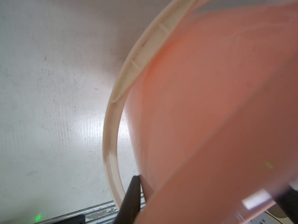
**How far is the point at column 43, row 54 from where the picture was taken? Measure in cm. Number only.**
18.0

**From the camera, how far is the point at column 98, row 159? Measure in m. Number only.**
0.277

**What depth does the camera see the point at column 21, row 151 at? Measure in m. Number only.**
0.211

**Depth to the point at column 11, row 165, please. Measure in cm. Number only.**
21.2

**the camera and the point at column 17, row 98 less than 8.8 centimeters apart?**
No

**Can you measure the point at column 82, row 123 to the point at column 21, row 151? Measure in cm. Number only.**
10.5

